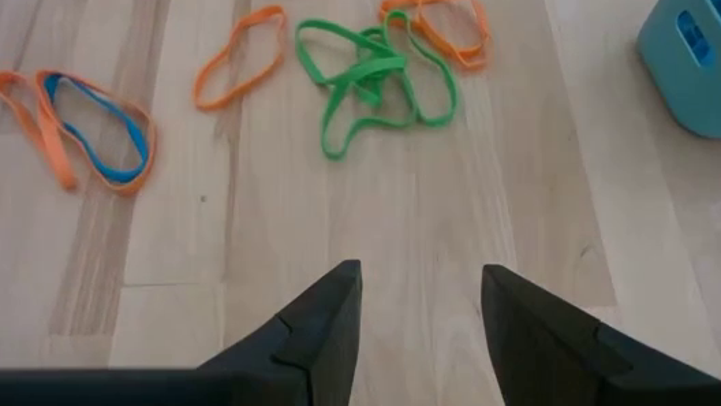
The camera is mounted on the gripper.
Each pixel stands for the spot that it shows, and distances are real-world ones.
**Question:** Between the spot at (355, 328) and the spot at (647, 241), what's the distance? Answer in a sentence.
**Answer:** The distance is about 7.8in.

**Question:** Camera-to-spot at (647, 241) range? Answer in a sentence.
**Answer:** Its depth is about 8.7in.

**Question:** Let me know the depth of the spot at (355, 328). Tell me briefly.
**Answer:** Maybe 3.7in.

